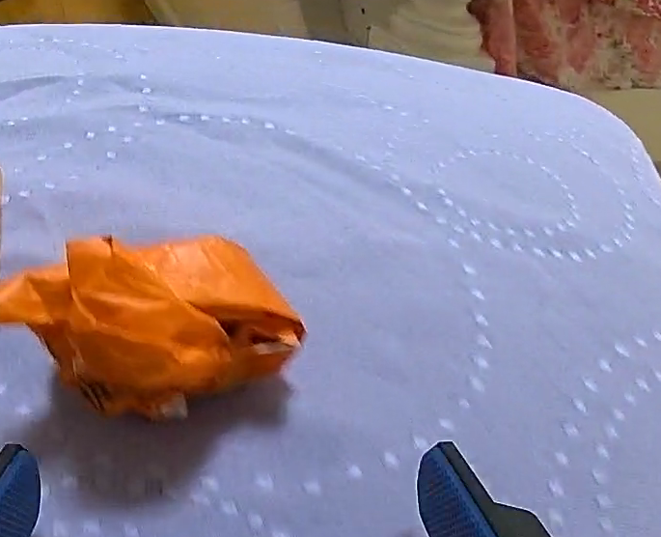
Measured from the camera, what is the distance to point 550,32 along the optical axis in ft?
2.001

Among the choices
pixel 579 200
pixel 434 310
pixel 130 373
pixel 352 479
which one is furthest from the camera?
pixel 579 200

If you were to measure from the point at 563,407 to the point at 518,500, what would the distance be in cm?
3.3

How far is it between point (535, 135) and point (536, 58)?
45.5cm

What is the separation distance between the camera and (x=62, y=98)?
23.3 cm

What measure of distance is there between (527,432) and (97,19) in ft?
6.241

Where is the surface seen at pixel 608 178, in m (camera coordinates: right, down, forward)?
(0.122, -0.040, 0.237)

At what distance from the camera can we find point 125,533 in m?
0.114

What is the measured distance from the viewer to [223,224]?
0.612 ft

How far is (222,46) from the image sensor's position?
0.277m

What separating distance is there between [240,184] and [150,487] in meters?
0.111

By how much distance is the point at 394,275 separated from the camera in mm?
180

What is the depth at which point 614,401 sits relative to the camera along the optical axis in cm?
15.5

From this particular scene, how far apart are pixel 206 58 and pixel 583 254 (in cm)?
18.8

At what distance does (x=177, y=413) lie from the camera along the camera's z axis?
0.133 m

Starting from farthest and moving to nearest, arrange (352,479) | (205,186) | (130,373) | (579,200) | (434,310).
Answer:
1. (579,200)
2. (205,186)
3. (434,310)
4. (352,479)
5. (130,373)

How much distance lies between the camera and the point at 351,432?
14.0 cm

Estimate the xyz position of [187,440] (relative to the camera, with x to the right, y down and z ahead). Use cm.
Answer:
(-3.3, 4.0, 13.2)

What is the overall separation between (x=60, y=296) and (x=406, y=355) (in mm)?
91

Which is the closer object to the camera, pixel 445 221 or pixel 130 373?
pixel 130 373

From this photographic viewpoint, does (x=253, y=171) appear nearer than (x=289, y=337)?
No

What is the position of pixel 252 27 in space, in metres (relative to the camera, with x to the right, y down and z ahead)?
(-0.122, -0.412, 0.952)
